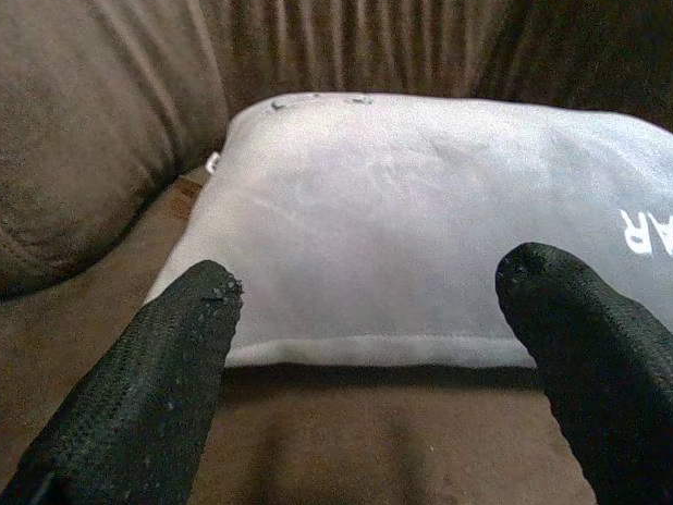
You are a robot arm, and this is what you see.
Query: Of the spot at pixel <567, 342> and the spot at pixel <375, 418>, is the latter farther from the camera? (Y/N)
Result: Y
Query: In the actual world, the spot at pixel <70, 271> is how far from the spot at pixel <393, 70>? Tell me briefly.
Result: Around 16.1 in.
Query: Can you tell how far the spot at pixel <290, 273> is from the camera? Tell me briefly.
Result: 7.8 in.
Query: Check if the spot at pixel <13, 388> is closer to camera than the spot at pixel <393, 70>. (Y/N)
Result: Y
Query: Are the camera and the spot at pixel <49, 90> separated by more than 5 in? (Y/N)
Result: Y
Query: Quick one: depth of the spot at pixel <70, 271>? Tell me briefly.
Result: Its depth is about 12.0 in.
